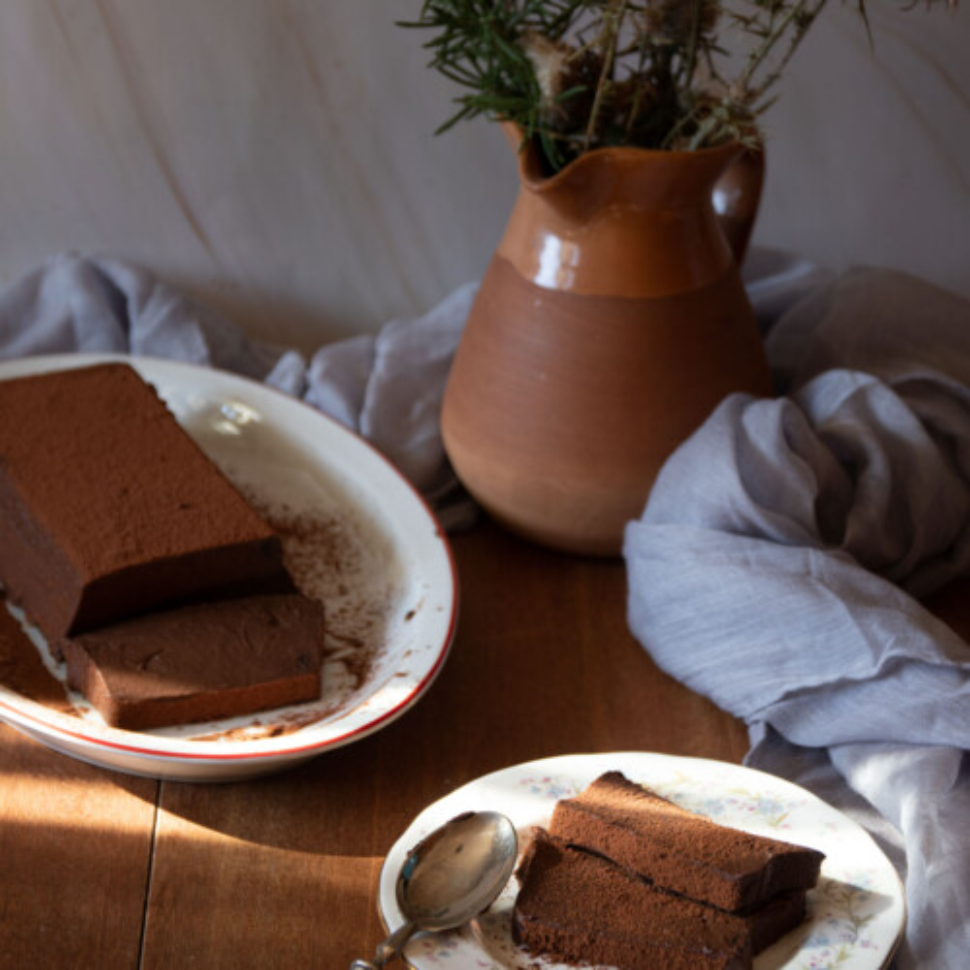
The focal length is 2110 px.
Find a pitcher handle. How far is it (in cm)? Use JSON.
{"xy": [740, 198], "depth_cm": 99.4}
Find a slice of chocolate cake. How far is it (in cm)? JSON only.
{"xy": [681, 846], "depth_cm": 78.3}
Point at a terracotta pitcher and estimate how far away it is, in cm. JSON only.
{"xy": [598, 342], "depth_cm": 94.6}
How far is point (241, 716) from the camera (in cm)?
87.0
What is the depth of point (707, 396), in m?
0.964
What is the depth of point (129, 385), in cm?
99.8
